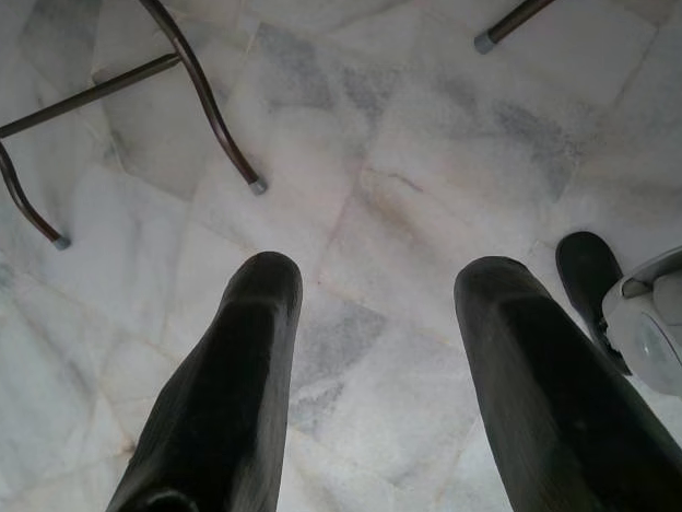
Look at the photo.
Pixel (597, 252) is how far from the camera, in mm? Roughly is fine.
556
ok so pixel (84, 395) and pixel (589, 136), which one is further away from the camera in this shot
pixel (84, 395)
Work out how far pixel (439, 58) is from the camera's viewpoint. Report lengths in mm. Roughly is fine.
634
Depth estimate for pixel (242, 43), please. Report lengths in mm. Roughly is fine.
737
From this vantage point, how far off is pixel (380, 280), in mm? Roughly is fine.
659
